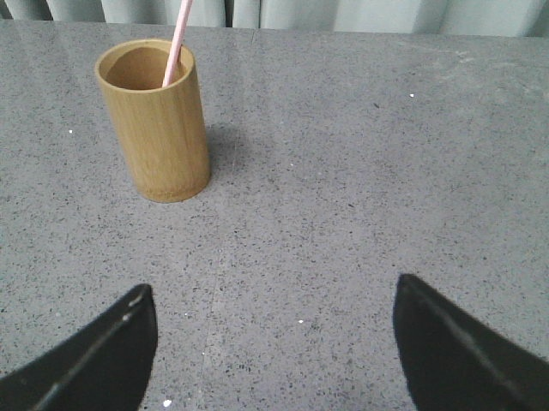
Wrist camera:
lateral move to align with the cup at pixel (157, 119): Left by 9.4 centimeters
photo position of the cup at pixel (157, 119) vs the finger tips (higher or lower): Higher
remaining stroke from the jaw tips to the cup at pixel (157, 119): 23.4 centimeters
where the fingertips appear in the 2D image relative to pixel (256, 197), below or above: Below
